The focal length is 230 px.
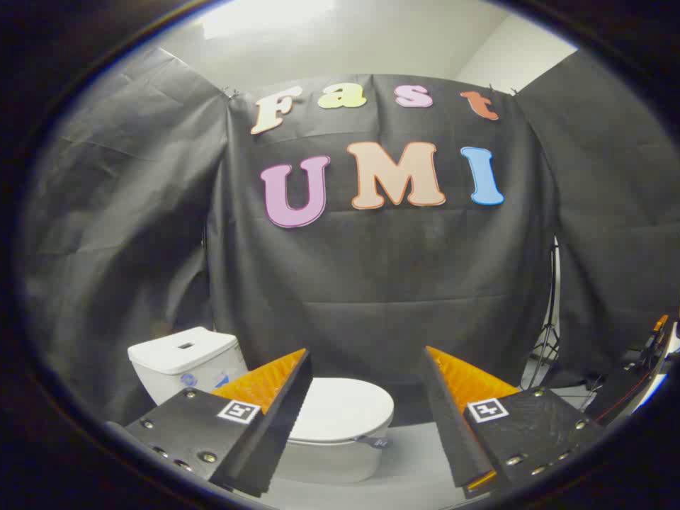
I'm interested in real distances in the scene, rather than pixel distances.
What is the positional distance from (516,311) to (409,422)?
0.692 m

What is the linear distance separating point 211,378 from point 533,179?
1.457m

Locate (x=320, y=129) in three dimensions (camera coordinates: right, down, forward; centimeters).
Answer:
(-10.7, -64.2, 89.4)

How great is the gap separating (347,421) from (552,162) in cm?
144.2

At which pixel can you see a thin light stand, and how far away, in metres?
(551, 311), 0.663 metres

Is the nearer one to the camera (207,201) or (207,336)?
(207,336)

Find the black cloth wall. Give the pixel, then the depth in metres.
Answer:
(378,283), 0.808 metres

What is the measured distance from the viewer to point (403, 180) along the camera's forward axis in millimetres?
808

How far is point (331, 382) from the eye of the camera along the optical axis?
1.762ft

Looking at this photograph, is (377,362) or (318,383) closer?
(318,383)

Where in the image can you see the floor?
(407,461)

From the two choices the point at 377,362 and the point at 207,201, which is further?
the point at 207,201

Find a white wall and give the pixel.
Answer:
(365, 36)

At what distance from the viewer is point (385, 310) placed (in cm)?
79.0

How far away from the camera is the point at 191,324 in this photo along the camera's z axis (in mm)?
736

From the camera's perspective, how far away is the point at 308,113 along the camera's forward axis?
0.919 metres

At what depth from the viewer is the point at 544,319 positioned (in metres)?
0.688

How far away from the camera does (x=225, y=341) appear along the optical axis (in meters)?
0.589

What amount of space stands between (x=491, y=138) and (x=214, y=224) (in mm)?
1335

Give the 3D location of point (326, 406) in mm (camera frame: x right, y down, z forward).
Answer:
(-43, 377, 407)

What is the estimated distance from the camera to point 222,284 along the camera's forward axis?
890 mm
